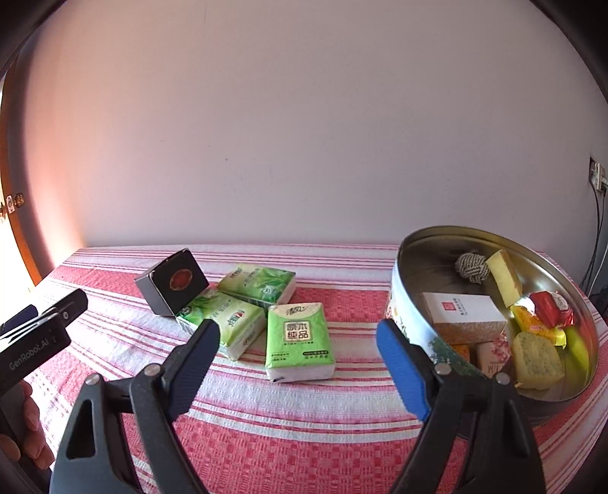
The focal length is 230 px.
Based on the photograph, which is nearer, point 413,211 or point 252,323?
point 252,323

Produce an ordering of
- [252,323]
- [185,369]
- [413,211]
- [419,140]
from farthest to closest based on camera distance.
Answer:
[413,211] → [419,140] → [252,323] → [185,369]

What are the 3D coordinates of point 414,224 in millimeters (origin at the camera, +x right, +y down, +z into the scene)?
(184, -55, 331)

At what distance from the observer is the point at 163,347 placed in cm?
18.4

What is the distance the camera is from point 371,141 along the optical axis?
27.6 cm

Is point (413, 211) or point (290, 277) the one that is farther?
point (413, 211)

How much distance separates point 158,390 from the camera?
0.057m

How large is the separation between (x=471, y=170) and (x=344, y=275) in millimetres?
267

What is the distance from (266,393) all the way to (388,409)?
3.57 inches

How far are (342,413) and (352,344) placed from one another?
2.63 inches

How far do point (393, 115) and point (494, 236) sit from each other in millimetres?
215

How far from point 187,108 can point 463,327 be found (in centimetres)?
42.0

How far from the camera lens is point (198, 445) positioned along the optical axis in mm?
109

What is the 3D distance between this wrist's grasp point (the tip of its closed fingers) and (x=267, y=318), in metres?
0.086

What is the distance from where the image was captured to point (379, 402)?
13.9 centimetres

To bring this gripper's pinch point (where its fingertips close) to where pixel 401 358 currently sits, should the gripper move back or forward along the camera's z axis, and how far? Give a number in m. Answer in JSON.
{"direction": "back", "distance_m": 0.055}

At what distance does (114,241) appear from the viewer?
40.7 centimetres

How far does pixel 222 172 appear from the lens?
319 millimetres

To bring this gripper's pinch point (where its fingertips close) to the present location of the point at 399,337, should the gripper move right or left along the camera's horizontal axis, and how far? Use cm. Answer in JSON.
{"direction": "right", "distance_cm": 4.0}

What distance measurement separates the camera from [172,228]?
37.6 cm

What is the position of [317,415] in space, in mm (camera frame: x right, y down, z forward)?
(14, 108, 135)

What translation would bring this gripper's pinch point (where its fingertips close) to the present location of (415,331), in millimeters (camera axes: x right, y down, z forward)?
(74, 9, 0)

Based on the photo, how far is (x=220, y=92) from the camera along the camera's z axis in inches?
9.99

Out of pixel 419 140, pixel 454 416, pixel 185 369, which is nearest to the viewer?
pixel 454 416

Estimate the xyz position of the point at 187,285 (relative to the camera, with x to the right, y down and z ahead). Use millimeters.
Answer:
(-105, 25, 205)

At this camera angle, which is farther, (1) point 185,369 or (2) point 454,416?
(1) point 185,369

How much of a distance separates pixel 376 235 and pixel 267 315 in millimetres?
224
